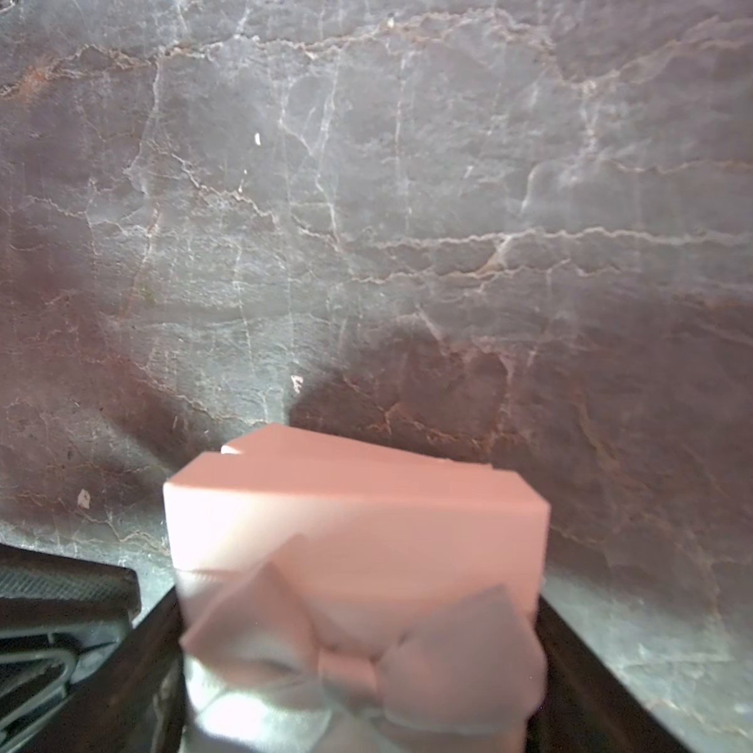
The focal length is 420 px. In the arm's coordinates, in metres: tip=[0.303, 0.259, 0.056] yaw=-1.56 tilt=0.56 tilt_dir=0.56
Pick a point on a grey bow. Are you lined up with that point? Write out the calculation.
Grey bow: pixel (458, 678)
Spot straight below the gripper: (346, 609)
Gap right in the picture ≈ 0.026 m
Gap up in the picture ≈ 0.004 m
Picture right, in the arm's axes = (cos(yaw), sin(yaw)) = (cos(-1.56), sin(-1.56)) = (0.011, -1.000)
Picture up, in the arm's axes = (-sin(yaw), cos(yaw)) = (1.000, 0.011)
Move = gap right × picture right + gap up × picture up = 0.026 × (0.011, -1.000) + 0.004 × (1.000, 0.011) = (0.004, -0.026) m
Goal = tip + move = (0.303, 0.259) + (0.004, -0.026) = (0.307, 0.233) m
Distance to move = √(0.004² + (-0.026)²) = 0.026 m
Lined up (within 0.02 m)? 0.026 ≥ 0.02, so no
